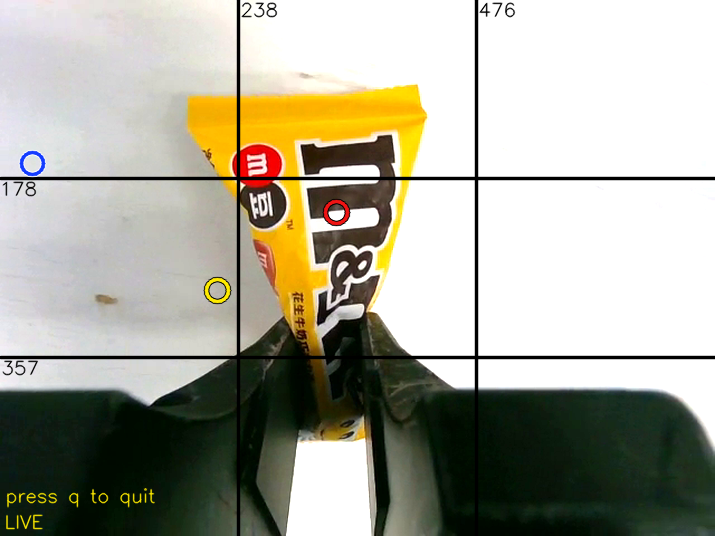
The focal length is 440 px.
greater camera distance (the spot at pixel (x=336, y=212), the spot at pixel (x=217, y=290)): The spot at pixel (x=217, y=290)
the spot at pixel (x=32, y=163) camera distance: 13.2 cm
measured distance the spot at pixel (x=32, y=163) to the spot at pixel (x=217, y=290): 6.9 cm
